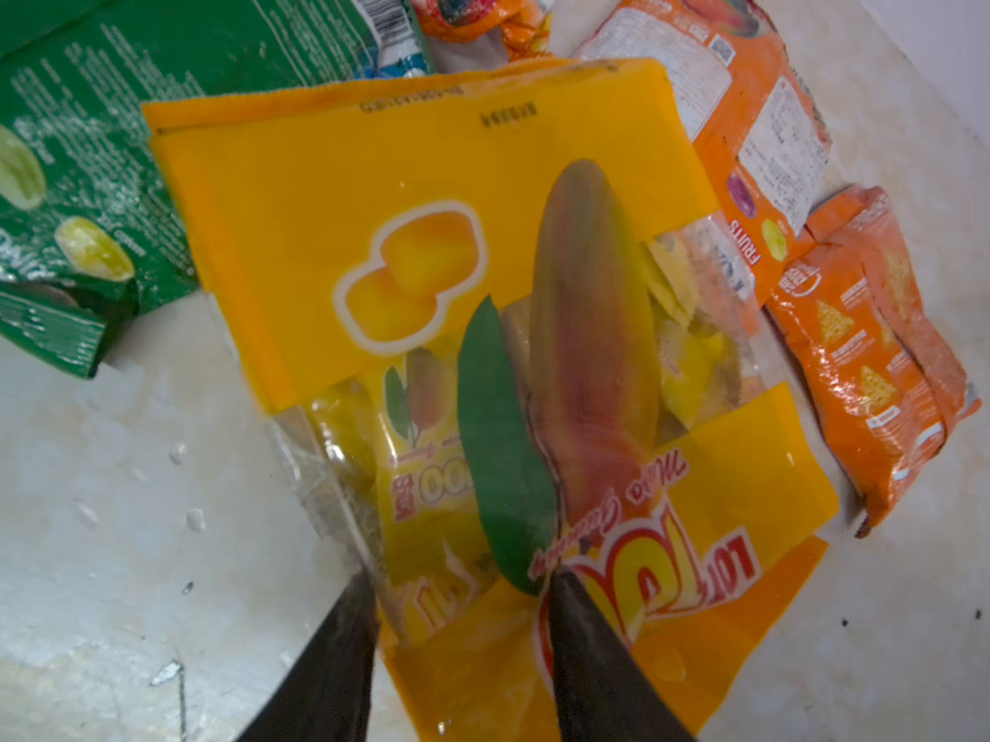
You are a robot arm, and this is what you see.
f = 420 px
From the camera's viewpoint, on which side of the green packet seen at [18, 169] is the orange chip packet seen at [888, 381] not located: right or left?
left
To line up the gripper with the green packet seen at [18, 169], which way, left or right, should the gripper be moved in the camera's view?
left
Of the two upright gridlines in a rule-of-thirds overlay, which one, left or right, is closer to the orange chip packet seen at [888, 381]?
right
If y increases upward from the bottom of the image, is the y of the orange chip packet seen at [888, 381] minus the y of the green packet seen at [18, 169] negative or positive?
negative
